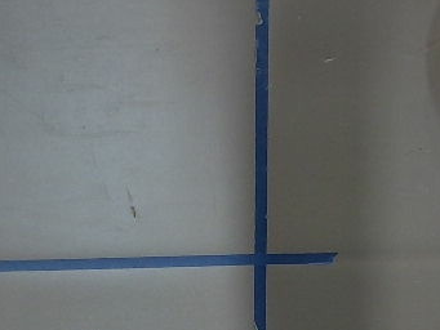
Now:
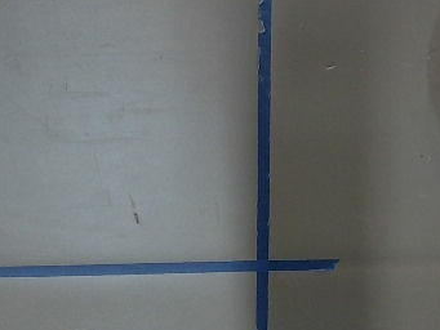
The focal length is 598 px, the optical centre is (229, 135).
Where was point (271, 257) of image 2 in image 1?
[269, 250]
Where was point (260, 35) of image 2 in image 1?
[257, 27]
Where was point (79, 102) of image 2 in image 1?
[75, 95]
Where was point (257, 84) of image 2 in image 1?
[255, 76]
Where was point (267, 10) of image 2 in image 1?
[265, 2]
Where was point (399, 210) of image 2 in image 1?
[397, 203]
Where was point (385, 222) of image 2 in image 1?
[383, 215]
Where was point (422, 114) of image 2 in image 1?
[421, 106]
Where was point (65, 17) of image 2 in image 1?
[60, 9]
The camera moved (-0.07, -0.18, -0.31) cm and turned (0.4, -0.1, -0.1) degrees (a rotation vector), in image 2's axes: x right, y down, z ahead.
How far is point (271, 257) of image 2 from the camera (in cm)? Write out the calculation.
In image 1: (269, 250)
Lens distortion: small
Corrected for the turn = (269, 250) rotated by (-0.4, 0.1, 0.1) degrees = (270, 254)
Shift in y = 254 − 257 = -3 px, too small to triangulate
Estimated depth ≈ 49.5 cm
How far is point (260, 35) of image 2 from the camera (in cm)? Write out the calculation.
In image 1: (257, 27)
Lens distortion: small
Corrected for the turn = (257, 27) rotated by (-0.4, 0.1, 0.1) degrees = (258, 31)
Shift in y = 31 − 35 = -4 px, too small to triangulate
Estimated depth ≈ 45.2 cm
